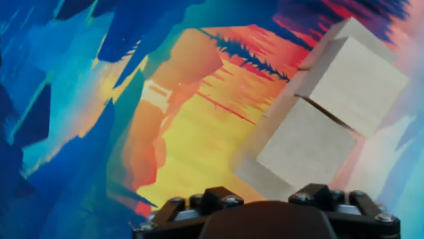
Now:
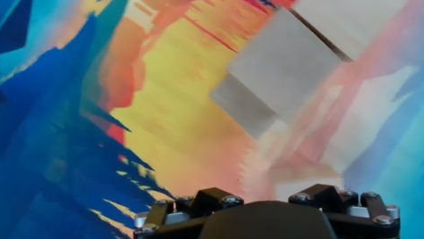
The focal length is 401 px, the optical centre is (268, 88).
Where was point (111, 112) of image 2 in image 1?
[137, 191]
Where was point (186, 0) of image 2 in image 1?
[197, 77]
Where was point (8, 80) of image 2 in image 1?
[34, 172]
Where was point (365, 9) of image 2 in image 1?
[371, 90]
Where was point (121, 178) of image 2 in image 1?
out of view
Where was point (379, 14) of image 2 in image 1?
[383, 94]
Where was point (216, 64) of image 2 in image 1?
[230, 134]
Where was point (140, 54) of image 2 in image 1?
[159, 133]
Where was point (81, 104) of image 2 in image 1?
[106, 187]
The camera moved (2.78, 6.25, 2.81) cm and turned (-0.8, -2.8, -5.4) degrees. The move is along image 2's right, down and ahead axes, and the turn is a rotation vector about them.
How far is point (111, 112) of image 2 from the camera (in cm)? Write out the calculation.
Same point in image 1: (137, 191)
Lens distortion: small
Corrected for the turn = (137, 191) rotated by (0.8, 2.8, 5.4) degrees = (150, 172)
Shift in y = 172 - 112 = 60 px
Pixels from centre = 172 - 88 = 84 px
Depth = (focal length * move down - pixels from centre * move ahead) / shift = (401 * 6.25 - 84 * 2.81) / 60 = (2506.25 - 236.04) / 60 = 2270.21 / 60 = 37.8 cm
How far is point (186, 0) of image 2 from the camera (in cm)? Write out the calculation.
Same point in image 1: (197, 77)
Lens distortion: small
Corrected for the turn = (197, 77) rotated by (0.8, 2.8, 5.4) degrees = (219, 66)
Shift in y = 66 - 0 = 66 px
Pixels from centre = 66 - 88 = -22 px
Depth = (focal length * move down - pixels from centre * move ahead) / shift = (401 * 6.25 - (-22) * 2.81) / 66 = (2506.25 - (-61.82)) / 66 = 2568.07 / 66 = 38.9 cm
